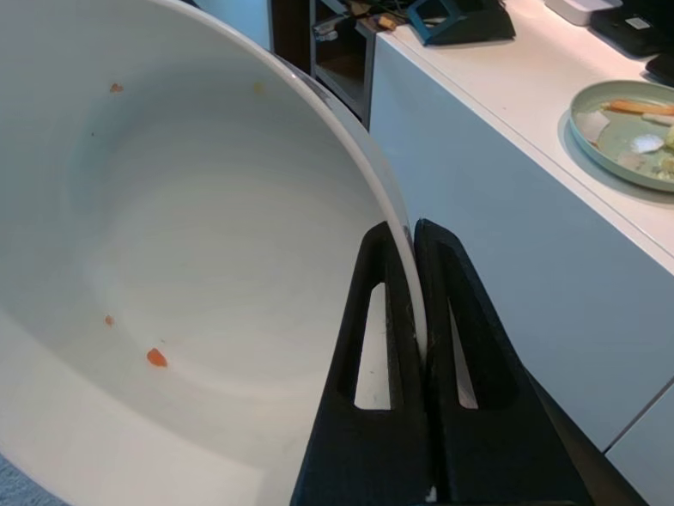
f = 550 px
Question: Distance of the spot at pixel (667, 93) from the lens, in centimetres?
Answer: 66.0 cm.

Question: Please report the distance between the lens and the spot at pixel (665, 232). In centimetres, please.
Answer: 53.3 cm.

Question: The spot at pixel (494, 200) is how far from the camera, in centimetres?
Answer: 68.6 cm.

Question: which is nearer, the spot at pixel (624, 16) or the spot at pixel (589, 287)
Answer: The spot at pixel (589, 287).

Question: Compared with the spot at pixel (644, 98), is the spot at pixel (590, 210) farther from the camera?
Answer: No.

